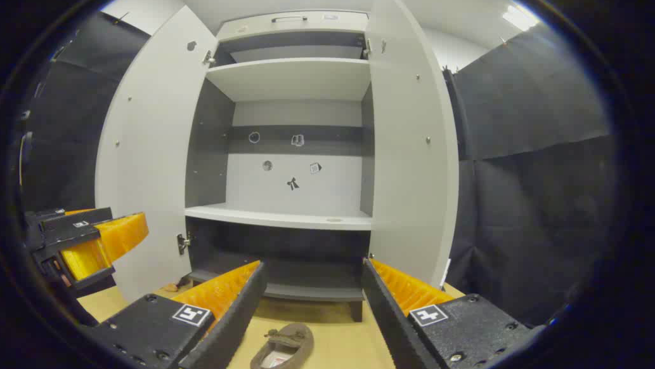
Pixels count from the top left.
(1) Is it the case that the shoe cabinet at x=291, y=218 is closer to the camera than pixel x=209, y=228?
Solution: yes
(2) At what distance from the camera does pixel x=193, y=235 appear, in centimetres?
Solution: Around 46.0 cm.
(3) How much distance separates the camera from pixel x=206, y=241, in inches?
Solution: Pixel x=206, y=241 sits about 20.9 in away.
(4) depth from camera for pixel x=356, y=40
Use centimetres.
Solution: That's 50.7 cm.
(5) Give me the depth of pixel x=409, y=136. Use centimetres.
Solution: I'd estimate 25.7 cm.
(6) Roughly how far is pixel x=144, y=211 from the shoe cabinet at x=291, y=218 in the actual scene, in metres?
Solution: About 0.326 m apart.
